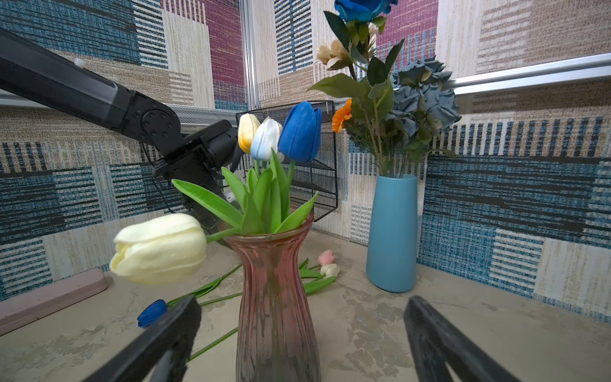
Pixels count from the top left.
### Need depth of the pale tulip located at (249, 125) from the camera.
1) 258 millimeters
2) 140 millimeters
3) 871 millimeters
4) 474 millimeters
1) 258 millimeters

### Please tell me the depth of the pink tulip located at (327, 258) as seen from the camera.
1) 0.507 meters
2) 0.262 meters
1) 0.507 meters

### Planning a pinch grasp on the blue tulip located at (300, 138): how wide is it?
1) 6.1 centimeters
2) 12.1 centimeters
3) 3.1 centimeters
3) 3.1 centimeters

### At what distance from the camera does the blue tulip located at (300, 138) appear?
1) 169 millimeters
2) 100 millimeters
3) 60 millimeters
1) 169 millimeters

